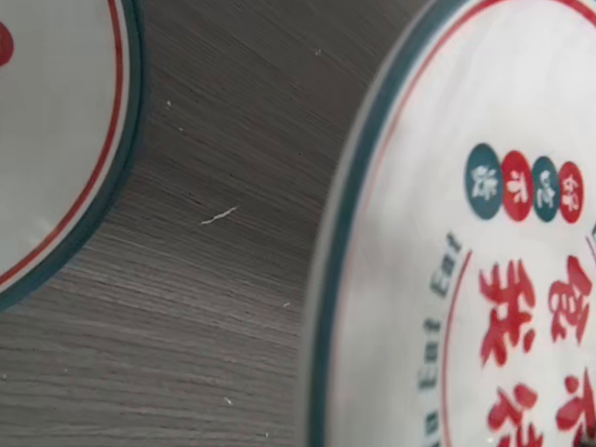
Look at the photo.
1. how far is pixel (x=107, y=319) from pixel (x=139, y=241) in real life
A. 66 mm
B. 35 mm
B
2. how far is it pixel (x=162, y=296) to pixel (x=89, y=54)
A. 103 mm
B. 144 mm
A
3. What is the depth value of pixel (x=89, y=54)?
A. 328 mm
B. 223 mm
B
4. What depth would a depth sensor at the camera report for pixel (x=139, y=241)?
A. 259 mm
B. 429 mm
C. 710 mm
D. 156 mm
A
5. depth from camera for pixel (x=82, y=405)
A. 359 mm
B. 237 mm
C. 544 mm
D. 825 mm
B
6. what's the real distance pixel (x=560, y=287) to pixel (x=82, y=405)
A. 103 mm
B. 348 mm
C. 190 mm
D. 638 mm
C
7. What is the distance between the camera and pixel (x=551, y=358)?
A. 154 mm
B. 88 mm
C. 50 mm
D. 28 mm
A
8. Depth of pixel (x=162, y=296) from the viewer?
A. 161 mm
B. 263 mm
B
